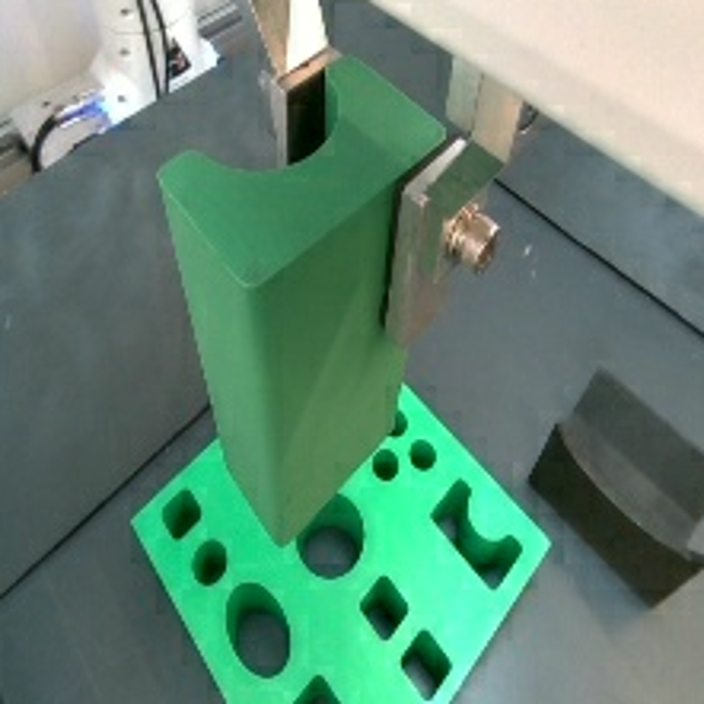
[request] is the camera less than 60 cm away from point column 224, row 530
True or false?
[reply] True
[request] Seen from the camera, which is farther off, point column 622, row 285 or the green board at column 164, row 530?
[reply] Point column 622, row 285
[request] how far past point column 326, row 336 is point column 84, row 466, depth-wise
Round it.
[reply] Around 33 cm
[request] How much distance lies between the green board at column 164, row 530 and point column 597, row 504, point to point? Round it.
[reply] Around 34 cm
